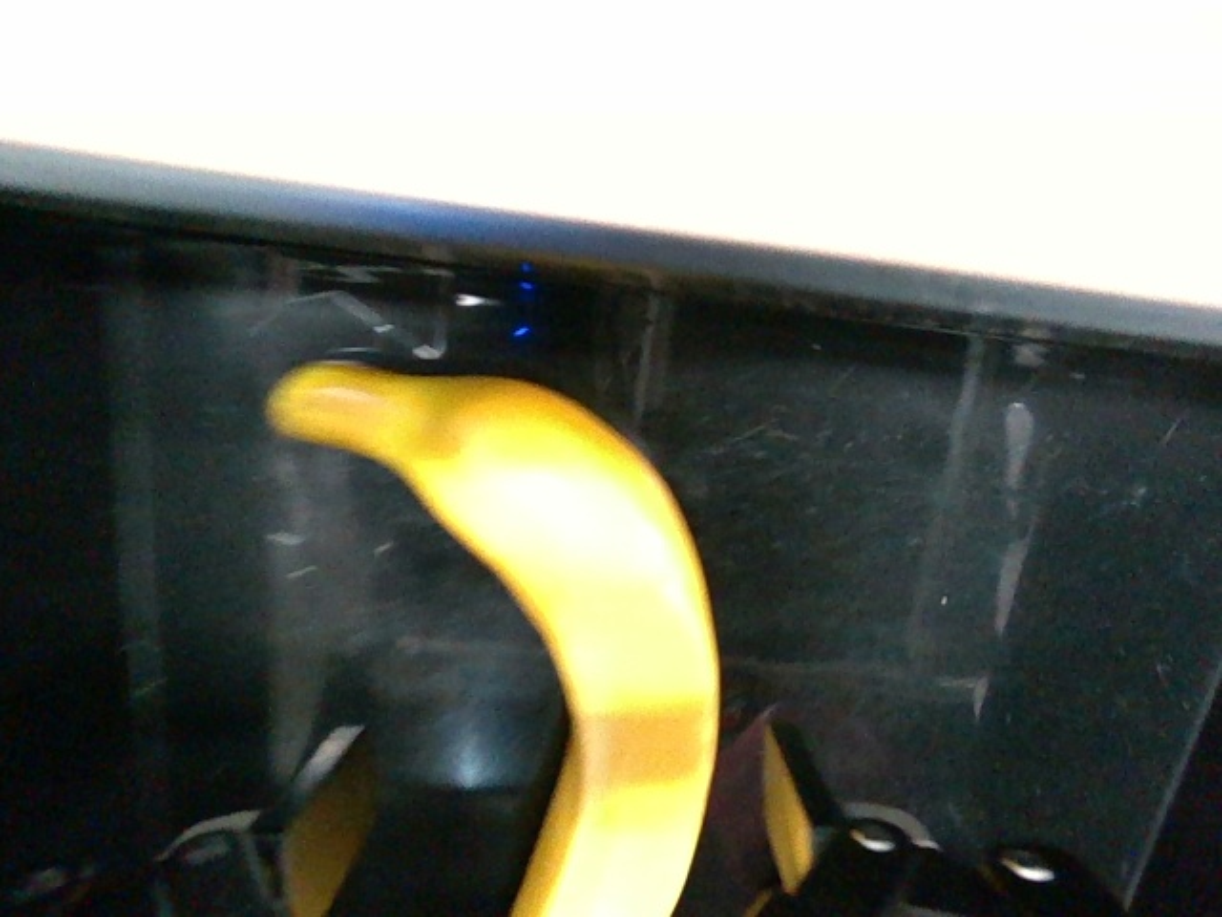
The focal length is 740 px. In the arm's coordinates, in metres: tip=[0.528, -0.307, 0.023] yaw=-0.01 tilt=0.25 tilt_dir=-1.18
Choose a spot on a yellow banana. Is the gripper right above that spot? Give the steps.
Yellow banana: pixel (527, 478)
Going straight down, the gripper lands at: (570, 744)
Error right in the image ~ -0.007 m
Error up in the image ~ 0.062 m
Image right, in the arm's axes = (cos(yaw), sin(yaw)) = (cos(-0.01), sin(-0.01)) = (1.000, -0.010)
Image up, in the arm's axes = (-sin(yaw), cos(yaw)) = (0.010, 1.000)
Move = error right * image right + error up * image up = -0.007 * (1.000, -0.010) + 0.062 * (0.010, 1.000) = (-0.006, 0.062) m
New position = tip + move = (0.528, -0.307) + (-0.006, 0.062) = (0.522, -0.245) m
Distance to move = sqrt((-0.006)**2 + 0.062**2) = 0.062 m
Lined up (within 0.02 m)? 0.062 >= 0.02, so no
